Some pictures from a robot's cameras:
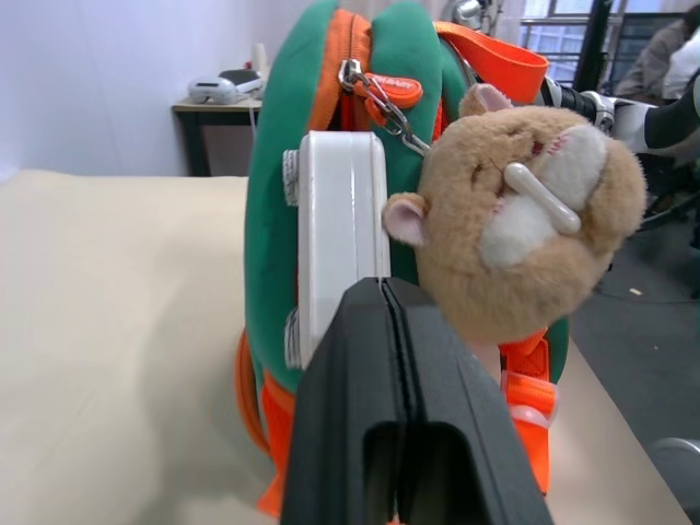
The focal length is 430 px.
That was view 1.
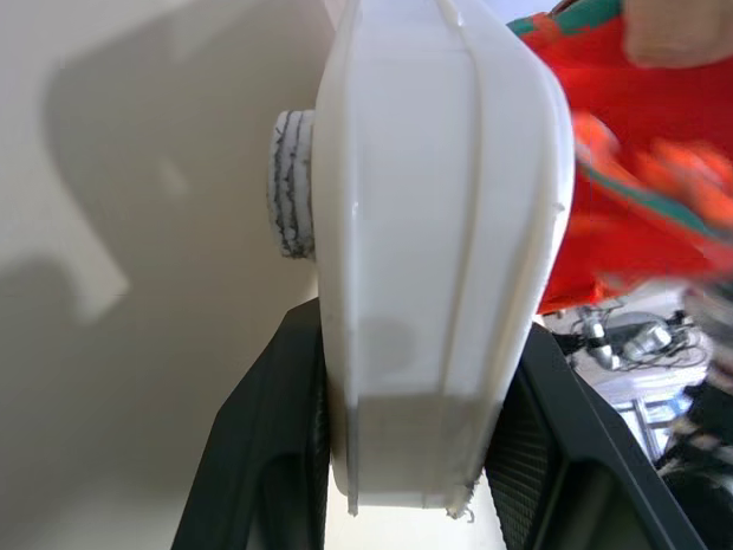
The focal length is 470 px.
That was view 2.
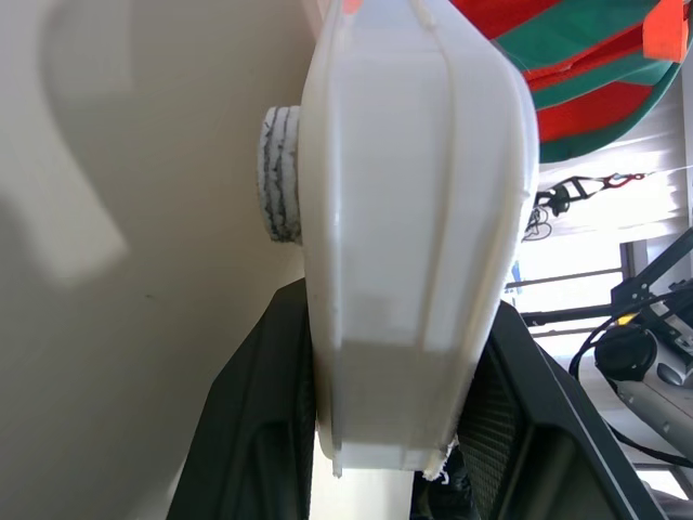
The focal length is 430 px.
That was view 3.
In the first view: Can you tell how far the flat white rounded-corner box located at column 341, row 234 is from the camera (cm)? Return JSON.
{"estimate_cm": 12.0}
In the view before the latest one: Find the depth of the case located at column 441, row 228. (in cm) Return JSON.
{"estimate_cm": 5.8}
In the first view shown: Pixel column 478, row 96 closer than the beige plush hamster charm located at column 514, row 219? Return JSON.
{"estimate": false}
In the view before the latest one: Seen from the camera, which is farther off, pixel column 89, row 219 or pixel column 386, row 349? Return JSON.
{"estimate": "pixel column 89, row 219"}
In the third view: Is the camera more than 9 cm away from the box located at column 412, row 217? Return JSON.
{"estimate": false}
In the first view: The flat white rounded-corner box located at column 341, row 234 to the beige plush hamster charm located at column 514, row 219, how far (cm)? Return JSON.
{"estimate_cm": 4.9}
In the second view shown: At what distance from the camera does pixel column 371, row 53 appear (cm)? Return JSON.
{"estimate_cm": 6.2}
